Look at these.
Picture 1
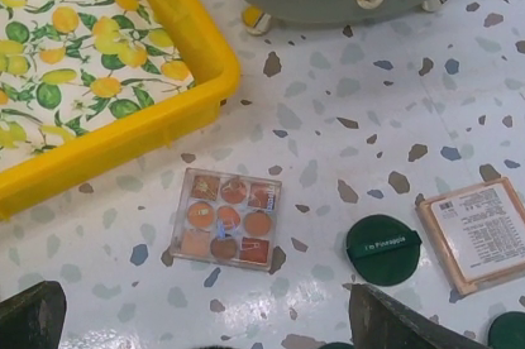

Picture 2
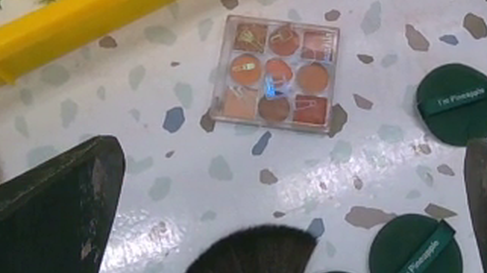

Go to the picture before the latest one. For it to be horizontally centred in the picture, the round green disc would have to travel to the left.
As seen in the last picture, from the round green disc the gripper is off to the left.
